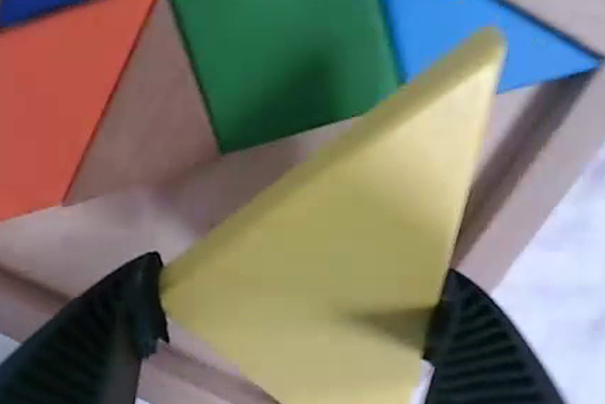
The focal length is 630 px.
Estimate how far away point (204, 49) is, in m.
0.12
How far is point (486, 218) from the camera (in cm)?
13.1
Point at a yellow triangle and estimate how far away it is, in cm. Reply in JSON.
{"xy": [311, 289], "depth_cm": 11.0}
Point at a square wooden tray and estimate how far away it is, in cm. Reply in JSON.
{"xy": [2, 275], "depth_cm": 14.2}
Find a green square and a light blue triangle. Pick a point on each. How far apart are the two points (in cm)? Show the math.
Green square: pixel (280, 14), depth ≈ 11.5 cm
Light blue triangle: pixel (434, 9), depth ≈ 11.5 cm
Offset in the image plane ≈ 2.8 cm
Depth offset = 11.5 - 11.5 = 0.0 cm
Distance = sqrt(offset in the image plane^2 + depth offset^2) = sqrt(2.8^2 + 0.0^2) = 2.8 cm
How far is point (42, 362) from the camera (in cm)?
9.5
